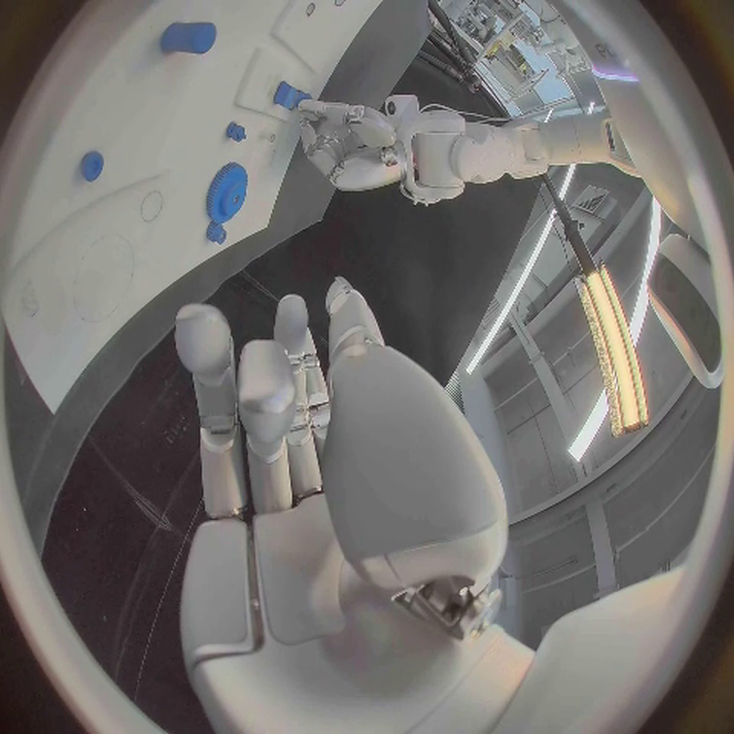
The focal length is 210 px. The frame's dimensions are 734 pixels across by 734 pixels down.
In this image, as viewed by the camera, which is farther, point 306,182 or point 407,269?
point 407,269

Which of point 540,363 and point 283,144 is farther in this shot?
point 540,363

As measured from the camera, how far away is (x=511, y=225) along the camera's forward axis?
1033 mm

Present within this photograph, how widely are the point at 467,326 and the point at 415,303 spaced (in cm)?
40.7

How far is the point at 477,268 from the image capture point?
3.677ft

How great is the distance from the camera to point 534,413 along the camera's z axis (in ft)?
6.831

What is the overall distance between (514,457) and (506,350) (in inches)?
48.41

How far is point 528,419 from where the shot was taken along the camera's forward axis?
2.134m

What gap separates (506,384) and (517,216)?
2.095 meters

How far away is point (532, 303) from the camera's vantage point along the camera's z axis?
2.562 m

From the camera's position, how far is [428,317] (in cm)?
121.8

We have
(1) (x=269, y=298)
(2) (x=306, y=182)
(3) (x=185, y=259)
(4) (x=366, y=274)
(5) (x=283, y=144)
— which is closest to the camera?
(3) (x=185, y=259)

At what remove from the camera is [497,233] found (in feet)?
3.430

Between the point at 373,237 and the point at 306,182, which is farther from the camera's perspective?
the point at 373,237

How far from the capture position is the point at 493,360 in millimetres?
2683

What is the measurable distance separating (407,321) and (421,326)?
97mm

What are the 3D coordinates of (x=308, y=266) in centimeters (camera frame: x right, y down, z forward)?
(-26.5, -40.6, 98.4)

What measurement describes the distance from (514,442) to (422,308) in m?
2.200

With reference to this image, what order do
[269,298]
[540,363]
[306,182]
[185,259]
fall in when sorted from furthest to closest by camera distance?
[540,363], [269,298], [306,182], [185,259]

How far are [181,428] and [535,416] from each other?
3271mm

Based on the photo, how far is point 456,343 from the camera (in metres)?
1.300

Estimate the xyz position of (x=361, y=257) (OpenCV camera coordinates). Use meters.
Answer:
(0.008, -0.465, 1.044)

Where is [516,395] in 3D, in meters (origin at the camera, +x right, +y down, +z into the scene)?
(2.137, 0.320, 2.339)
